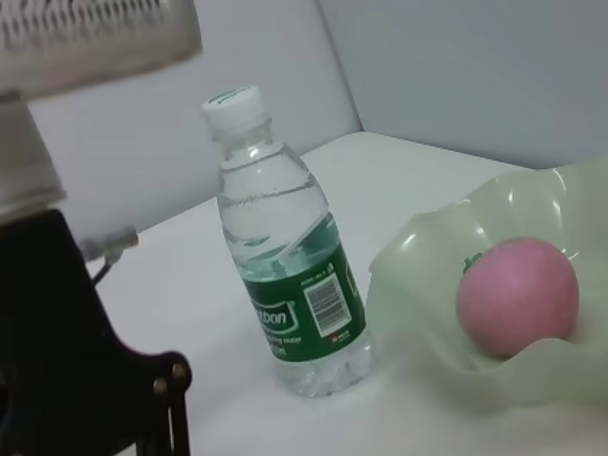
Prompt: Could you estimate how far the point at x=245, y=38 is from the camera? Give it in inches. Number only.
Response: 34.7

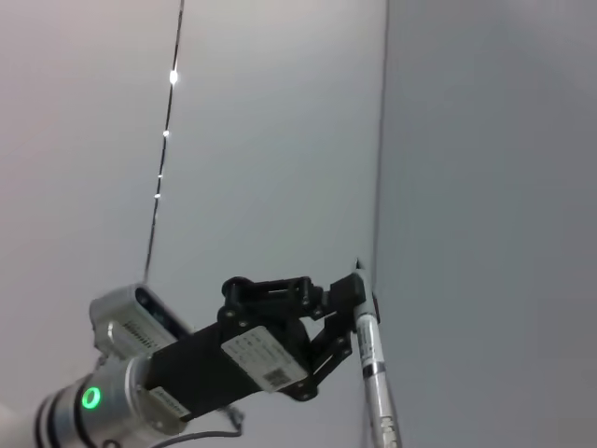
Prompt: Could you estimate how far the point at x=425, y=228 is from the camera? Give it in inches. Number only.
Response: 32.2

